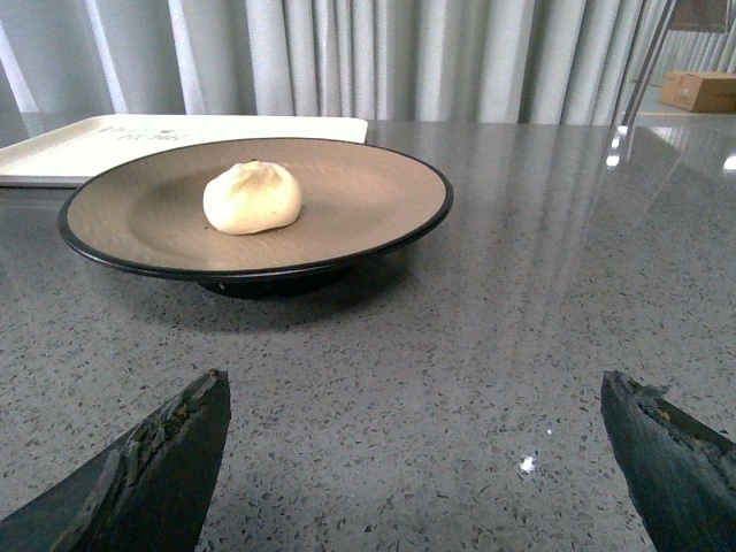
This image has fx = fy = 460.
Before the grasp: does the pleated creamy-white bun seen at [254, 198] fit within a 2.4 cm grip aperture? no
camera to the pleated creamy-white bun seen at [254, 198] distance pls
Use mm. 267 mm
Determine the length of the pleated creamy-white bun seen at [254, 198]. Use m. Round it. 0.06 m
